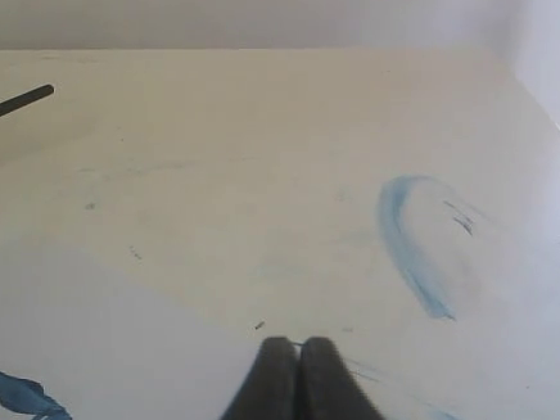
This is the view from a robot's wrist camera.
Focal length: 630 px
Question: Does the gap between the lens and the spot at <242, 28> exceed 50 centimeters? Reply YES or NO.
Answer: YES.

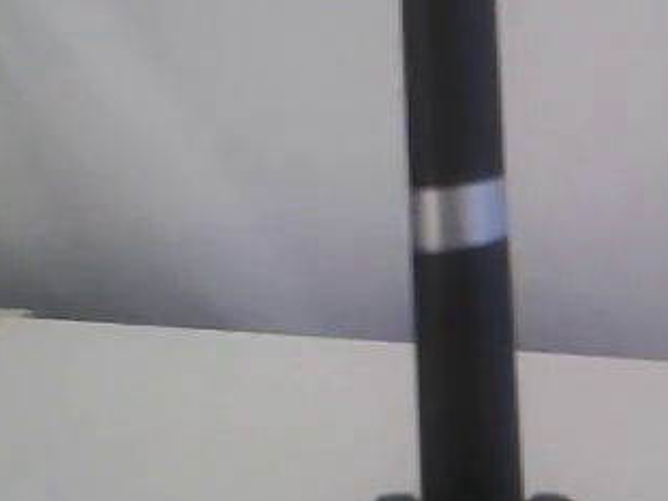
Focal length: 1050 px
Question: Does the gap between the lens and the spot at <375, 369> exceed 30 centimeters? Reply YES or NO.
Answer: YES.

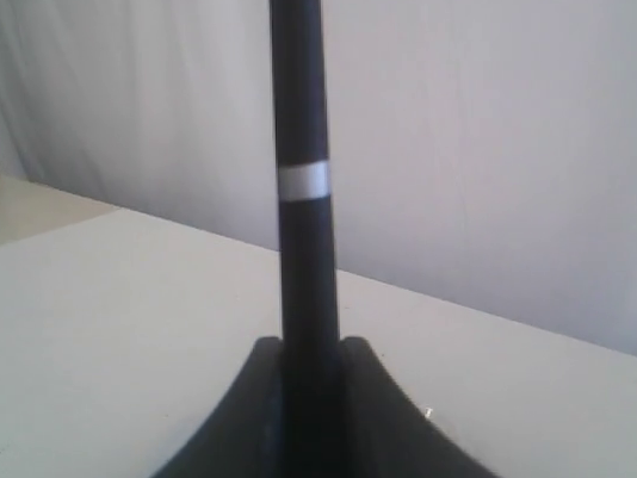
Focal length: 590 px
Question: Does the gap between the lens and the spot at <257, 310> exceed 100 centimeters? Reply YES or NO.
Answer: NO.

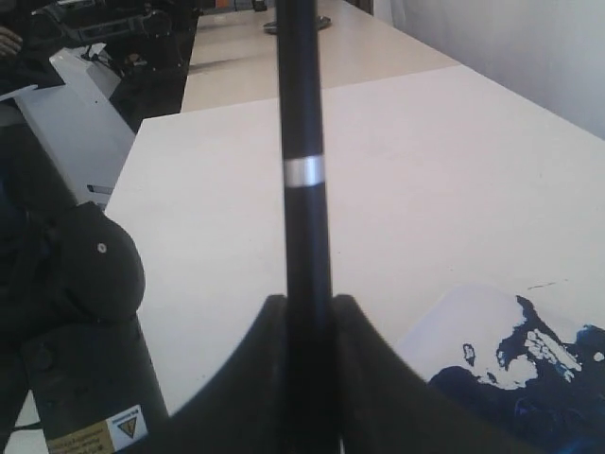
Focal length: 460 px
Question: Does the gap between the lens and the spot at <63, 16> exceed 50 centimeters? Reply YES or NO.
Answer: YES.

